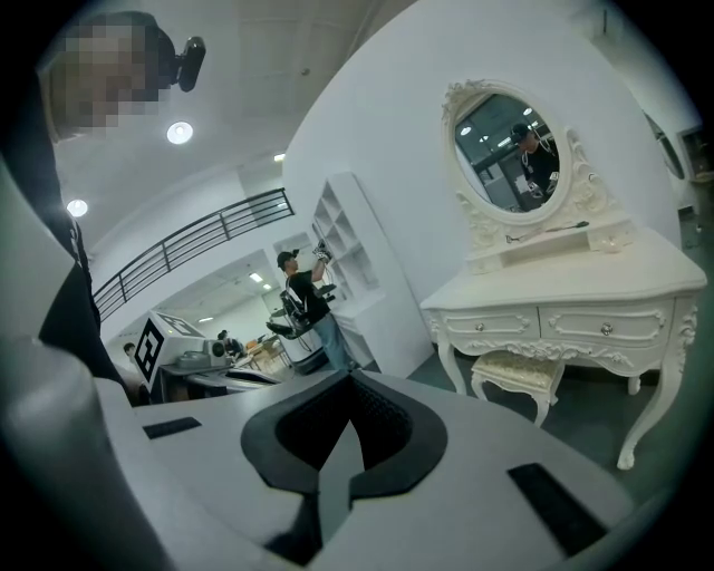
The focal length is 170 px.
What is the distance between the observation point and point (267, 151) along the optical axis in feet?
10.205

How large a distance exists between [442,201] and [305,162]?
7.093 ft

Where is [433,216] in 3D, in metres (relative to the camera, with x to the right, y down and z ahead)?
(0.472, -0.431, 0.947)

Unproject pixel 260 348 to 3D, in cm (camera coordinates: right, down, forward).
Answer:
(-205.3, 132.1, 321.7)

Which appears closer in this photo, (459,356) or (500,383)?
(500,383)

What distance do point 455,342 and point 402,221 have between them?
0.903m

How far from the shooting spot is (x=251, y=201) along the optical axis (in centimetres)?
328.9

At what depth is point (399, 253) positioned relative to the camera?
1.349m

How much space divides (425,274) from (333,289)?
1.771 metres

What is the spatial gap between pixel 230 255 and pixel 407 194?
11.860 ft

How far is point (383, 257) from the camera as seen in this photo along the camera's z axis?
4.544 ft

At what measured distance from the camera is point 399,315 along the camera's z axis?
139.2 centimetres

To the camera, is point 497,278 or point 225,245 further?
point 225,245

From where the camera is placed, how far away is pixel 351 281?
6.739 feet

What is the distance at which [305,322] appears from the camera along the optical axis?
1.659 metres

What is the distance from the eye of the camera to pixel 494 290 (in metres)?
0.513

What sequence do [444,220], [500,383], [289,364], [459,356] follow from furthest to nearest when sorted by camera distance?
[289,364], [459,356], [444,220], [500,383]
